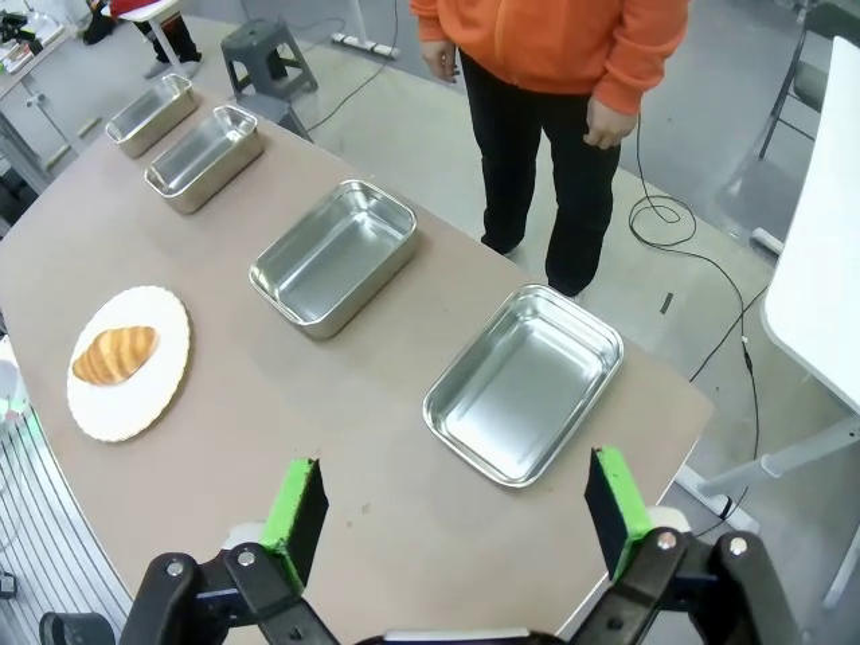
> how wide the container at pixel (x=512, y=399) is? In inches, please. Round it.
roughly 5 inches
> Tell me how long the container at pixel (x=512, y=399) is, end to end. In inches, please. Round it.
roughly 7 inches
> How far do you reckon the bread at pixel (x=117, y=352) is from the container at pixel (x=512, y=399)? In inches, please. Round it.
roughly 19 inches
